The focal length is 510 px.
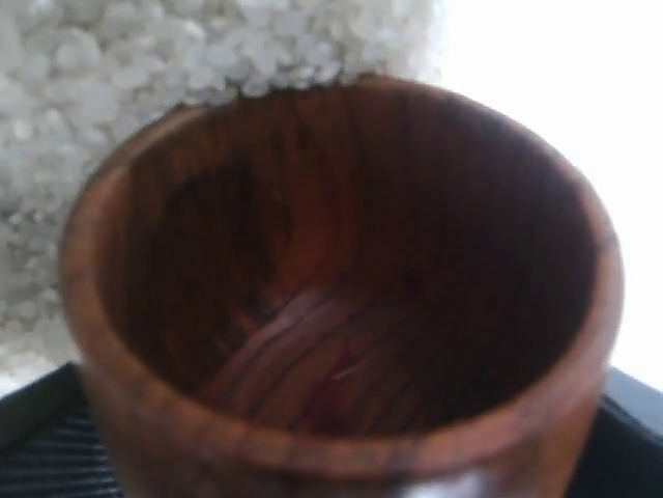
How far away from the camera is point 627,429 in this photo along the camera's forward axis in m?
0.072

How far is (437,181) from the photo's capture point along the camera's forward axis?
10.4 centimetres

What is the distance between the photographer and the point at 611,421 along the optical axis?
74 mm
